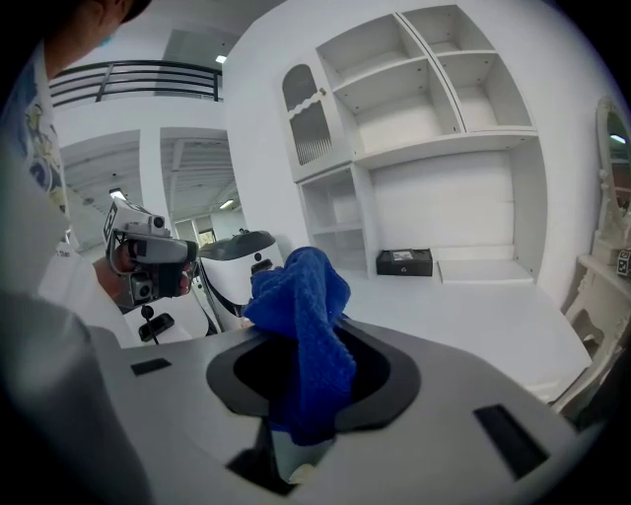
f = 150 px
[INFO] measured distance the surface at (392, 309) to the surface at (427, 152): 61 cm
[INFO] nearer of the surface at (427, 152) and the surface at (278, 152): the surface at (427, 152)
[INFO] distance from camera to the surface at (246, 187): 135 cm
